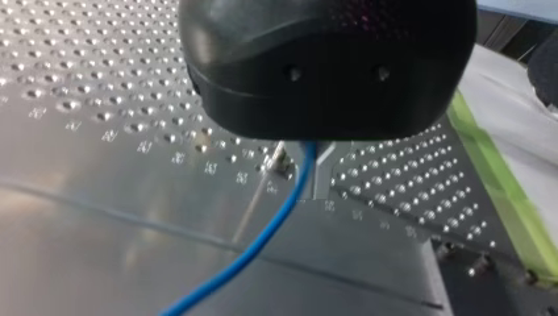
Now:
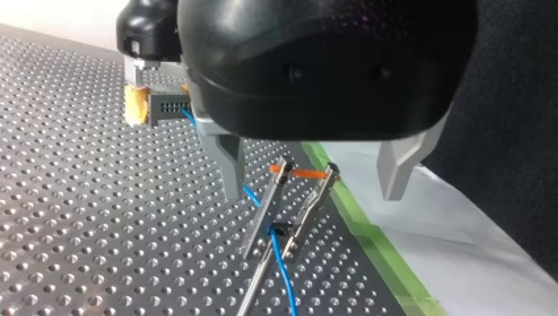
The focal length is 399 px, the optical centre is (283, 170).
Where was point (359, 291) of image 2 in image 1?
[444, 166]
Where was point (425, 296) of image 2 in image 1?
[522, 199]
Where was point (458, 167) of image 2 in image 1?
out of view
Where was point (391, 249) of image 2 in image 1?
[494, 150]
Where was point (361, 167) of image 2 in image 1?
[483, 86]
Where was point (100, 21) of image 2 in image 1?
out of view
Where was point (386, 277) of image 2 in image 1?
[479, 167]
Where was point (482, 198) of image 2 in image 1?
out of view
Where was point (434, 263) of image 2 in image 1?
[544, 180]
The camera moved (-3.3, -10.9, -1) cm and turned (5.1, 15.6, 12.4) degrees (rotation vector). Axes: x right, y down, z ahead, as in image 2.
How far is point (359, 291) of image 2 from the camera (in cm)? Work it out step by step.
In image 1: (444, 166)
Lens distortion: small
Corrected for the turn = (444, 166) rotated by (-5.1, -15.6, -12.4) degrees = (328, 180)
Shift in y = 180 - 291 = -111 px
Pixels from centre = 180 - 170 = 10 px
Depth = (focal length * move down - pixels from centre * move ahead) / shift = (399 * (-10.9) - 10 * (-1)) / (-111) = (-4349.1 - (-10)) / (-111) = -4339.1 / (-111) = 39.1 cm
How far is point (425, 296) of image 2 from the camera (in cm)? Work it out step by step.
In image 1: (522, 199)
Lens distortion: small
Corrected for the turn = (522, 199) rotated by (-5.1, -15.6, -12.4) degrees = (398, 194)
Shift in y = 194 - 296 = -102 px
Pixels from centre = 194 - 170 = 24 px
Depth = (focal length * move down - pixels from centre * move ahead) / shift = (399 * (-10.9) - 24 * (-1)) / (-102) = (-4349.1 - (-24)) / (-102) = -4325.1 / (-102) = 42.4 cm
